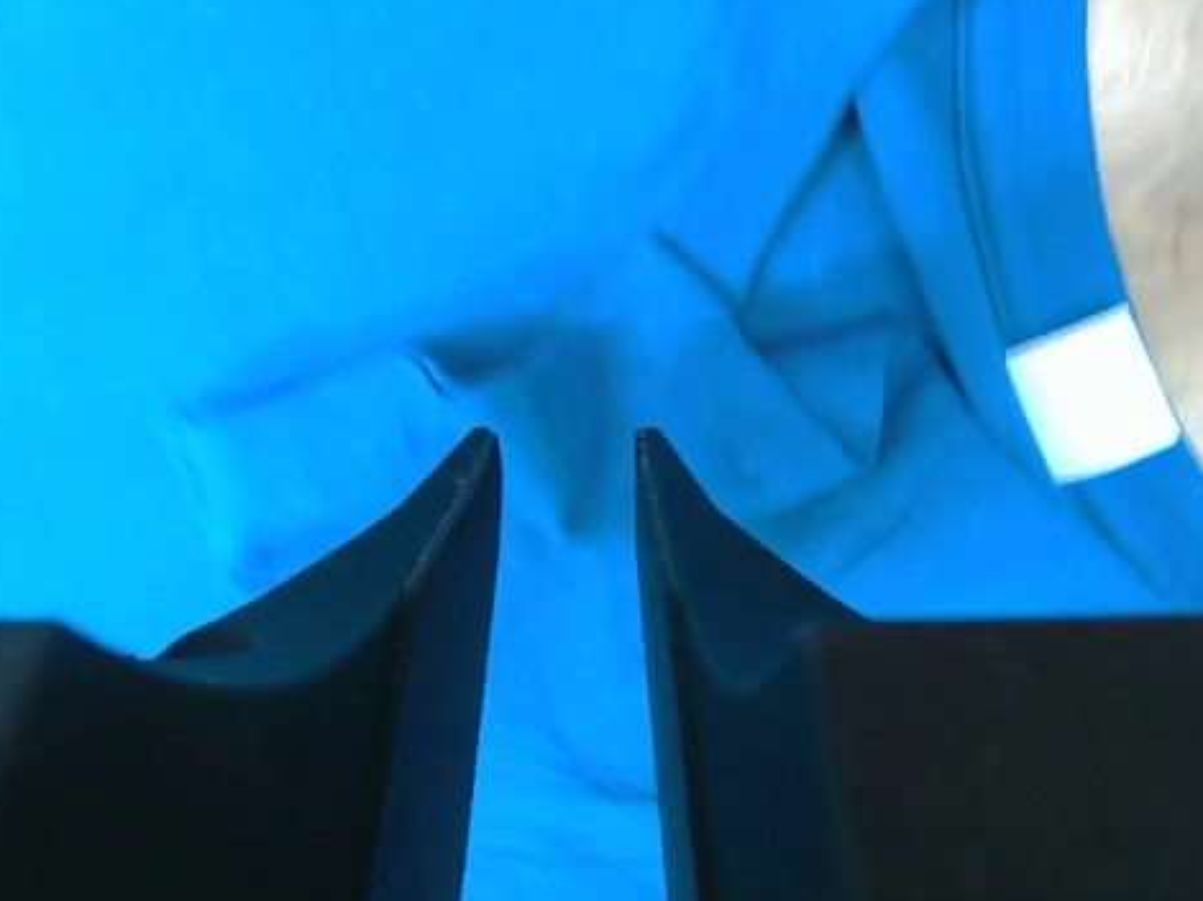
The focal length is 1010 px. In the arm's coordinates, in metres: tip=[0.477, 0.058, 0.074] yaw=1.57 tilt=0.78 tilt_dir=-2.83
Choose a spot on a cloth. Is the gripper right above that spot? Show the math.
Cloth: pixel (298, 90)
Where the gripper would land: (654, 382)
Gap right in the picture ≈ -0.077 m
Gap up in the picture ≈ 0.060 m
Picture right, in the arm's axes = (cos(yaw), sin(yaw)) = (cos(1.57), sin(1.57)) = (0.001, 1.000)
Picture up, in the arm's axes = (-sin(yaw), cos(yaw)) = (-1.000, 0.001)
Move = gap right × picture right + gap up × picture up = -0.077 × (0.001, 1.000) + 0.060 × (-1.000, 0.001) = (-0.060, -0.077) m
New position = tip + move = (0.477, 0.058) + (-0.060, -0.077) = (0.417, -0.019) m
Length of the move = √((-0.060)² + (-0.077)²) = 0.098 m
Lined up (within 0.02 m)? 0.098 ≥ 0.02, so no
